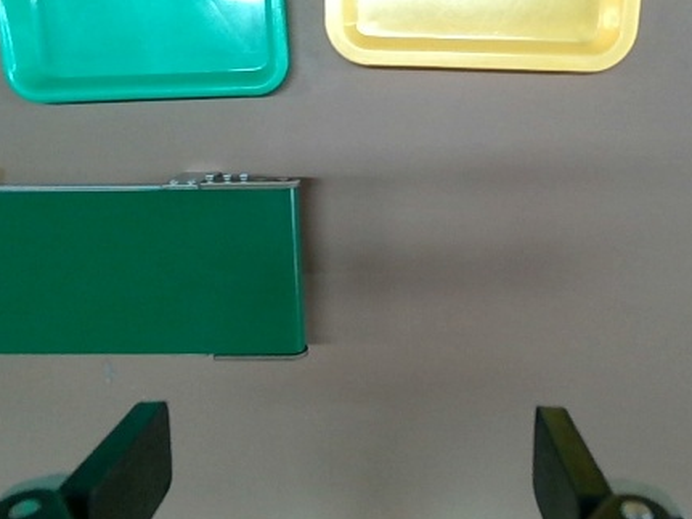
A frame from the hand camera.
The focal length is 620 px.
| forward reach from the jaw tips to the long dark green belt @ <92, 267> | 366 millimeters |
